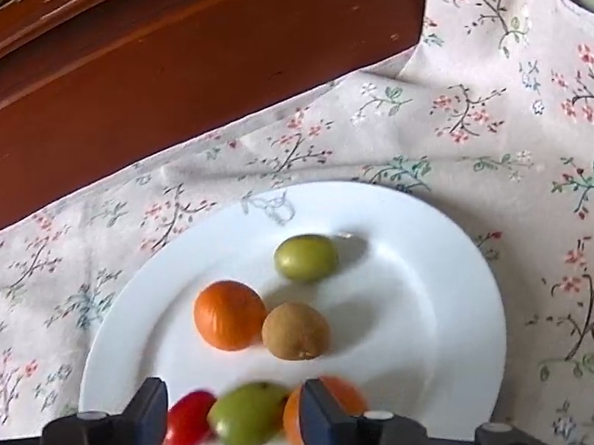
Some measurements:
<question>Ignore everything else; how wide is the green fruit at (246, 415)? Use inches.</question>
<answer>I'd say 1.3 inches.</answer>
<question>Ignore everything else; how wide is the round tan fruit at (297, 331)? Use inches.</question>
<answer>I'd say 1.2 inches.</answer>
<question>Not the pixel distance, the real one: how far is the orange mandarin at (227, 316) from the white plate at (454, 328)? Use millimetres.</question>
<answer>~101 millimetres</answer>
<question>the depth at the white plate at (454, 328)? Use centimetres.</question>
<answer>21.5 centimetres, roughly.</answer>
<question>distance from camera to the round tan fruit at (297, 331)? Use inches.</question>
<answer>It's roughly 8.9 inches from the lens.</answer>
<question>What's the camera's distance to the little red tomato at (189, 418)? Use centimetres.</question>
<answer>Around 22.7 centimetres.</answer>
